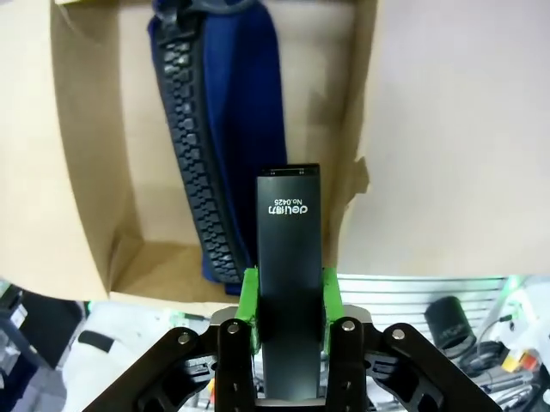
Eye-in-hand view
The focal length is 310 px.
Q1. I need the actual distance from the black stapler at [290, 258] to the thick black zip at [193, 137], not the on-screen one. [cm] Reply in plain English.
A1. distance from the black stapler at [290, 258] to the thick black zip at [193, 137] is roughly 7.7 cm

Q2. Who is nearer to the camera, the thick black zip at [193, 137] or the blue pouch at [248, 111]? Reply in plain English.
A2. In this photo, of the thick black zip at [193, 137] and the blue pouch at [248, 111], the one closer to the camera is the thick black zip.

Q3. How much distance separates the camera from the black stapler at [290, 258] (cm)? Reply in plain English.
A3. The camera is separated from the black stapler at [290, 258] by 13.3 cm.

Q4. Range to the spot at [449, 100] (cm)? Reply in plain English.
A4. The z-distance from the camera to the spot at [449, 100] is 21.9 cm.

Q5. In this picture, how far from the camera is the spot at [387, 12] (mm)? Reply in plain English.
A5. From the viewpoint of this photo, the spot at [387, 12] is 188 mm away.

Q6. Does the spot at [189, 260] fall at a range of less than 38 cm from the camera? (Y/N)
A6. Y.

